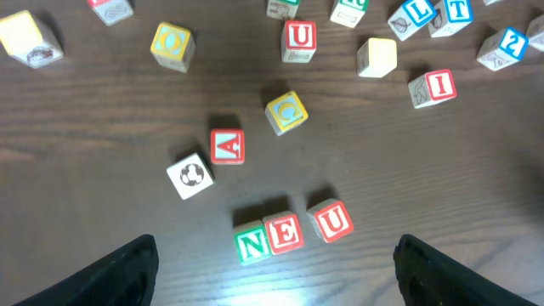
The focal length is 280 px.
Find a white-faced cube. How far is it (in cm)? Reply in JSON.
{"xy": [503, 49], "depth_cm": 29.6}
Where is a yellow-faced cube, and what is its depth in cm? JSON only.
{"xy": [286, 113], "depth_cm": 25.8}
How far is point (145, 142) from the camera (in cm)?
27.0
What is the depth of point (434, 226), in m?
0.301
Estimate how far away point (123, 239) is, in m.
0.259
